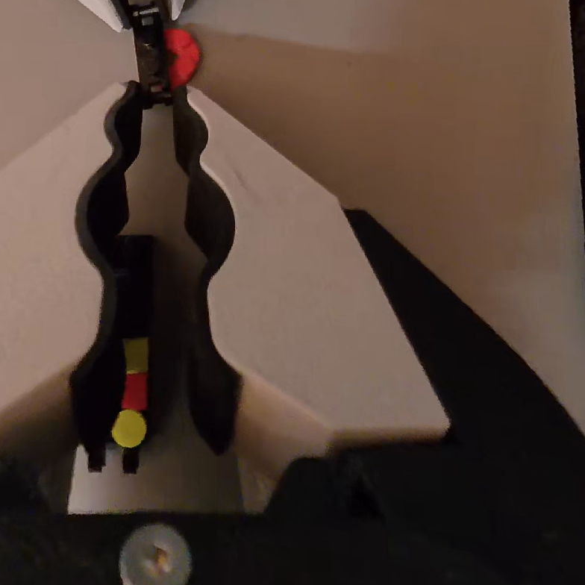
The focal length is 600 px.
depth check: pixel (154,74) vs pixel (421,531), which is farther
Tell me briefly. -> Pixel (154,74) sits farther back.
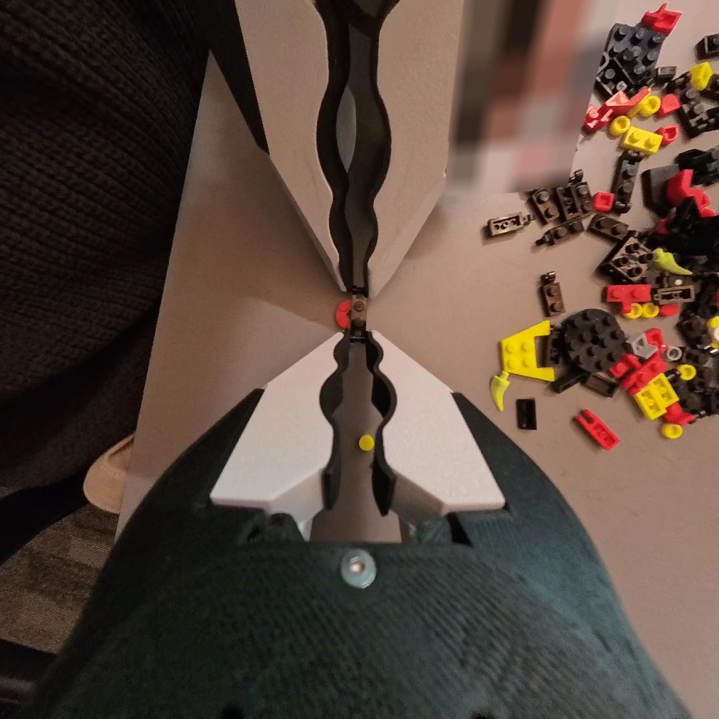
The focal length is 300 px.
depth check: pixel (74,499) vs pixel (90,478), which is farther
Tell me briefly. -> Pixel (74,499) sits farther back.
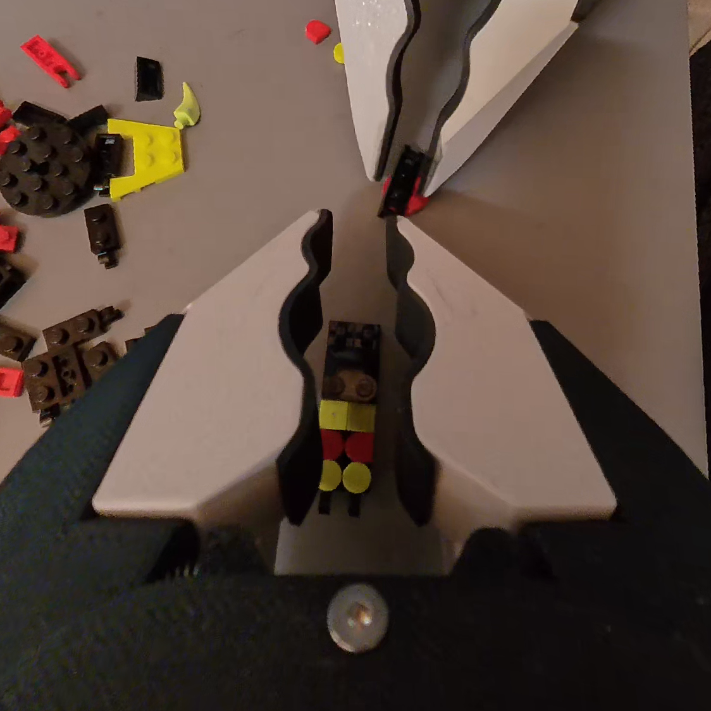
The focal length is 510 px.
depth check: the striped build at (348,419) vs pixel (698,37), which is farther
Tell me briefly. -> Pixel (698,37) sits farther back.
